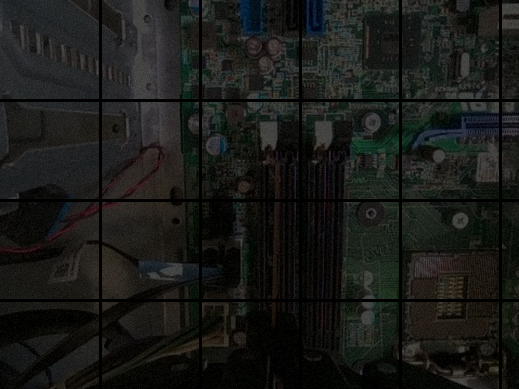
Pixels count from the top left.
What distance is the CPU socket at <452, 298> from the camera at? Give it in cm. The distance between the lens and the CPU socket at <452, 298> is 19.5 centimeters.
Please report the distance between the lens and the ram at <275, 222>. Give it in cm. Along the camera's viewing axis, the ram at <275, 222> is 17.5 centimeters out.
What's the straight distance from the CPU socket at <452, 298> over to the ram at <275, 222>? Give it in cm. The straight-line distance between the CPU socket at <452, 298> and the ram at <275, 222> is 8.9 centimeters.
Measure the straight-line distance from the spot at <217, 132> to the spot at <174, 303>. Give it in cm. The distance from the spot at <217, 132> to the spot at <174, 303> is 8.1 centimeters.
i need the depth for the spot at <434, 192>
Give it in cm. The spot at <434, 192> is at a depth of 18.7 centimeters.
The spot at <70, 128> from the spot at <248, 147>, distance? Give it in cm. The distance of the spot at <70, 128> from the spot at <248, 147> is about 7.6 centimeters.
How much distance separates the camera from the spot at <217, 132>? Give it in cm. Judging by eye, the spot at <217, 132> is 17.7 centimeters from the camera.
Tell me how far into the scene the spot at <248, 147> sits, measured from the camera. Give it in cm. In camera coordinates, the spot at <248, 147> has a depth of 17.9 centimeters.
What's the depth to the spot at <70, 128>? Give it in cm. The camera's distance to the spot at <70, 128> comes out to 17.8 centimeters.
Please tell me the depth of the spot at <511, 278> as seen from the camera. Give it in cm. Looking through the camera, the spot at <511, 278> is about 19.6 centimeters away.
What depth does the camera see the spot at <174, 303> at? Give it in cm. The spot at <174, 303> lies at roughly 19.4 centimeters from the camera.
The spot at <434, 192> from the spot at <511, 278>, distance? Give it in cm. The 3D distance between the spot at <434, 192> and the spot at <511, 278> comes to 5.5 centimeters.
